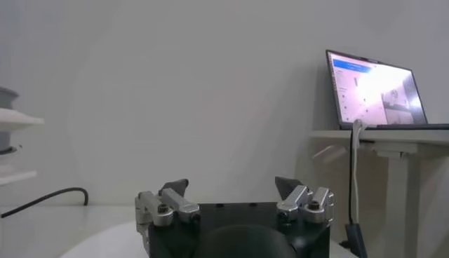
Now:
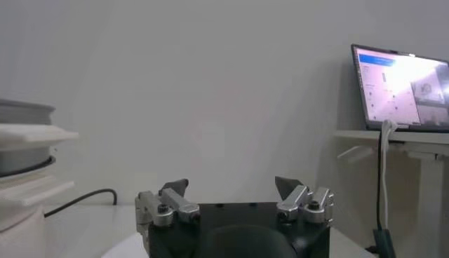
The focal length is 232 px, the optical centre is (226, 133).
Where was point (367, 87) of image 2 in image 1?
[341, 91]
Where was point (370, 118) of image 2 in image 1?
[343, 119]
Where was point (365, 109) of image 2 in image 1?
[338, 111]
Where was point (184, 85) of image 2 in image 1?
[162, 81]
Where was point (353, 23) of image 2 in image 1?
[327, 30]
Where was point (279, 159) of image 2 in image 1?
[257, 159]
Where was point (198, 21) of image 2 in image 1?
[178, 18]
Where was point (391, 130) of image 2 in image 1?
[361, 129]
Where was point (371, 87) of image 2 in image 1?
[344, 90]
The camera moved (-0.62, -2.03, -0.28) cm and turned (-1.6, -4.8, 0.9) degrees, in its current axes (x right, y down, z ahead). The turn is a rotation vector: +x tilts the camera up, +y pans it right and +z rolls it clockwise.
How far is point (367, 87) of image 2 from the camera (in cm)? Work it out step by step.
Match in image 1: (341, 91)
Lens distortion: small
Corrected for the turn = (341, 91) rotated by (1.6, 4.8, -0.9) degrees = (366, 80)
Parallax in y = 80 - 87 = -7 px, too small to triangulate
Depth: about 61.1 cm
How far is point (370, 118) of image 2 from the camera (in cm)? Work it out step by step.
Match in image 1: (343, 119)
Lens distortion: small
Corrected for the turn = (343, 119) rotated by (1.6, 4.8, -0.9) degrees = (369, 110)
Parallax in y = 110 - 118 = -8 px, too small to triangulate
Depth: about 58.7 cm
